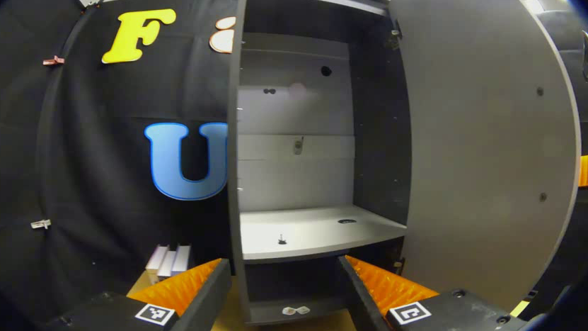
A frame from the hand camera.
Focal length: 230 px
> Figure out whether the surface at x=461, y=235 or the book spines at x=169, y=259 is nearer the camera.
the surface at x=461, y=235
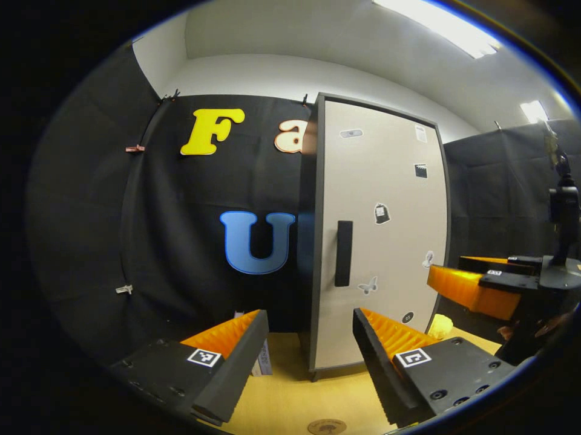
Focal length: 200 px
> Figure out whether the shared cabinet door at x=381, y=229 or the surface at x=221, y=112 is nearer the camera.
the shared cabinet door at x=381, y=229
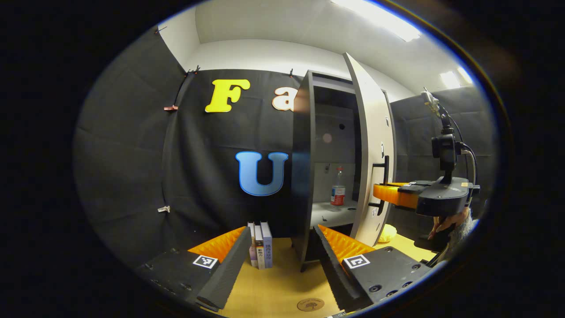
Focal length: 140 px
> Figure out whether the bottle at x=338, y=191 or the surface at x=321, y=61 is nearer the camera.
the bottle at x=338, y=191
